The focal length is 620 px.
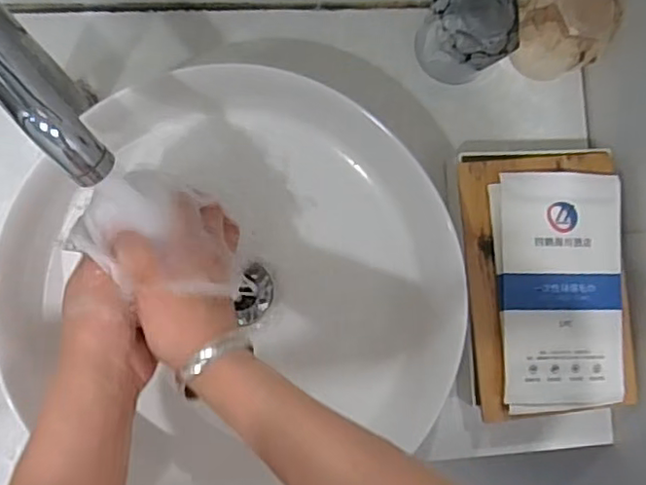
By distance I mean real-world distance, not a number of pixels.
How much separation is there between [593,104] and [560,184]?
110 millimetres

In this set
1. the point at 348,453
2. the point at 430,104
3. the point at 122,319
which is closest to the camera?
the point at 348,453

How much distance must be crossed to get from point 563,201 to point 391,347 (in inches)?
8.05

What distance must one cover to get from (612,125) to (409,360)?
0.296 m

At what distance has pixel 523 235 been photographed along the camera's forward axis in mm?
550

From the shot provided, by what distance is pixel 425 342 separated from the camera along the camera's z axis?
0.552 meters

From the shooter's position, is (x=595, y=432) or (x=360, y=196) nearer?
(x=360, y=196)

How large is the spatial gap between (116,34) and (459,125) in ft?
1.109

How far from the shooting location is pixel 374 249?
0.564 m

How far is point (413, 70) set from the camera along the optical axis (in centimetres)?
60.7

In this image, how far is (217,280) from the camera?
40.1 centimetres

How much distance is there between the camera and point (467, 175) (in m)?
0.559

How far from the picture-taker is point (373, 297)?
567 millimetres

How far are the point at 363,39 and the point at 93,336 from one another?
38.7 cm

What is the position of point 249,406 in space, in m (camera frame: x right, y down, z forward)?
(-0.043, 0.096, 0.364)

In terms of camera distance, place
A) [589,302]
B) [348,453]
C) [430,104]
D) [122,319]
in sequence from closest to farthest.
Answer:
[348,453]
[122,319]
[589,302]
[430,104]

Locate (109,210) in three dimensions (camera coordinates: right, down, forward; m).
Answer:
(-0.137, -0.020, 0.396)

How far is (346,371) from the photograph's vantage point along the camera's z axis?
0.565m

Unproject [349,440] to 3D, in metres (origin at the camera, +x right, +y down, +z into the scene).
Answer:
(0.015, 0.112, 0.349)

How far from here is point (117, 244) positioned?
39.5 cm

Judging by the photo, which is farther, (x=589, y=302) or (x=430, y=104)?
(x=430, y=104)

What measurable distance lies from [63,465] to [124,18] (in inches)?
15.97

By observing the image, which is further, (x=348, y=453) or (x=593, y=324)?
(x=593, y=324)
